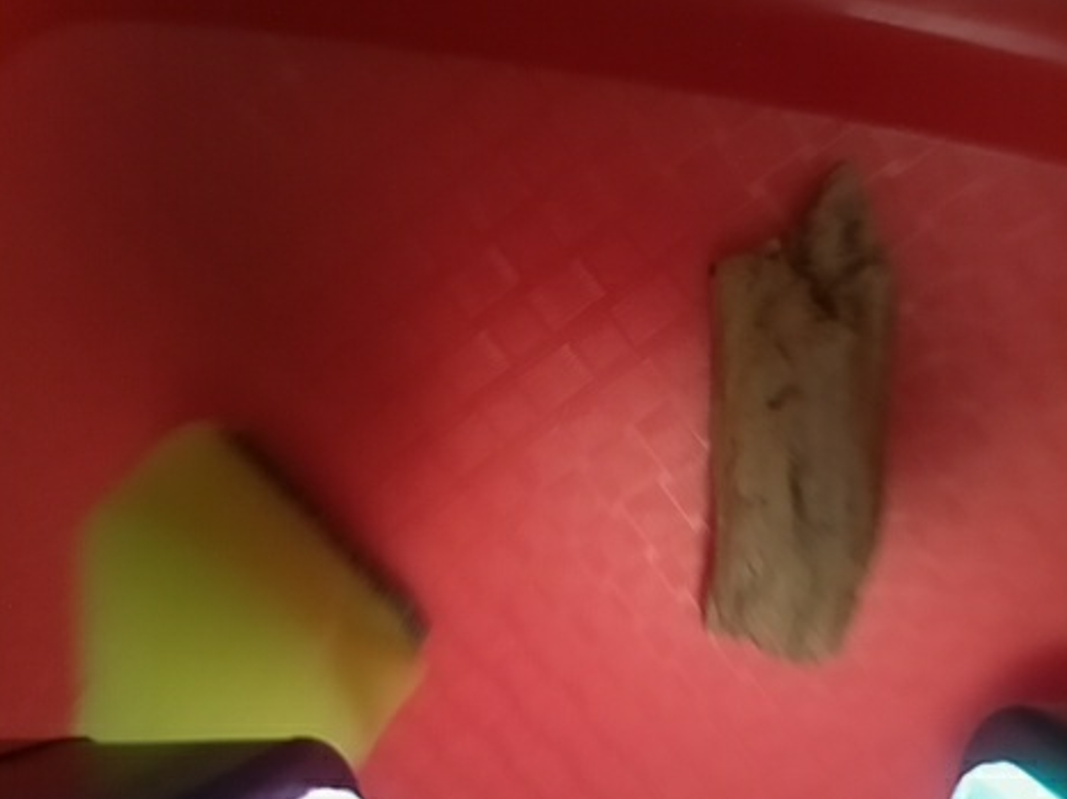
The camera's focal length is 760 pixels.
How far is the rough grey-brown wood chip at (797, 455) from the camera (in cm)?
10.1
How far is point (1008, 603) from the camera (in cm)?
11.4
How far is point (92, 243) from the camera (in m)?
0.10
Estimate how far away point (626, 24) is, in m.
0.09
